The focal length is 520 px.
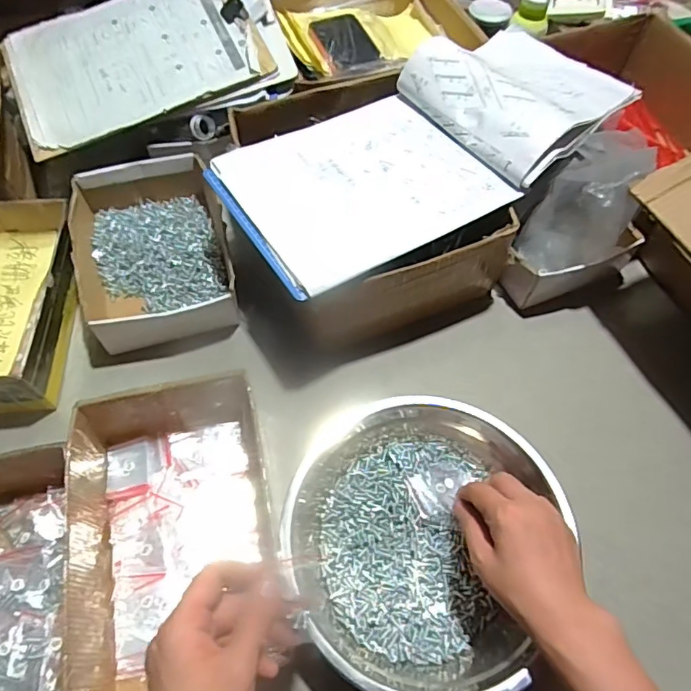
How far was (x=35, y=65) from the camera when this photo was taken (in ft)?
2.263

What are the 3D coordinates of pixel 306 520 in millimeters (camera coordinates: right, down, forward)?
(-37, 165, 488)

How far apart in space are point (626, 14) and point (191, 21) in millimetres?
695

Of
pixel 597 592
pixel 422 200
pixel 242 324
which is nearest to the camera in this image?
pixel 597 592

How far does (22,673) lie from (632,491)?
1.915ft

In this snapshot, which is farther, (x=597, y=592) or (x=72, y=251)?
(x=72, y=251)

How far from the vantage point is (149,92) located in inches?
26.48

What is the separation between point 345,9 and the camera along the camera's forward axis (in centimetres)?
82.5

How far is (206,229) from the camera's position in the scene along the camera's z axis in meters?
0.688

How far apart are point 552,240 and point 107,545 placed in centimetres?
60.7

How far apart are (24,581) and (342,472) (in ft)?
0.996

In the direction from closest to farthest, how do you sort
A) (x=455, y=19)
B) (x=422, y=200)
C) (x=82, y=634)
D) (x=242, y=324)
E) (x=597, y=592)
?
(x=82, y=634) < (x=597, y=592) < (x=422, y=200) < (x=242, y=324) < (x=455, y=19)

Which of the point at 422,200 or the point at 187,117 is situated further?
the point at 187,117

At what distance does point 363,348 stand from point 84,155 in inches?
17.50

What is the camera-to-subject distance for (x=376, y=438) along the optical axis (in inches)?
20.96

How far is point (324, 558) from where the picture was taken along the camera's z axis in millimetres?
478

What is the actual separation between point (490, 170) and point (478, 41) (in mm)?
297

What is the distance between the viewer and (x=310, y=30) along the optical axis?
77.4cm

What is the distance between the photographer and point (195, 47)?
697mm

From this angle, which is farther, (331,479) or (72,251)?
(72,251)

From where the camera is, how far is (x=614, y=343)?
2.082 ft

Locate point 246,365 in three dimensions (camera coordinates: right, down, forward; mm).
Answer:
(-114, 23, 597)

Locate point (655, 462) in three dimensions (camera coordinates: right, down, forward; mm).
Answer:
(326, 123, 545)
